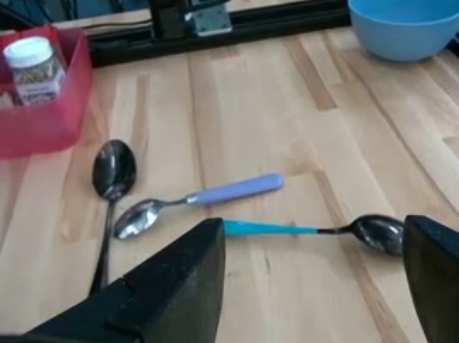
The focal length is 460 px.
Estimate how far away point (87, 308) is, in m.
0.07
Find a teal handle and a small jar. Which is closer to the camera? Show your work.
Teal handle: at (237, 228), depth ≈ 39.6 cm
Small jar: at (34, 61), depth ≈ 46.7 cm
Comparison: 39.6 < 46.7
Answer: teal handle
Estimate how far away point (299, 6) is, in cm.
71.9
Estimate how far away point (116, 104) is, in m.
0.58
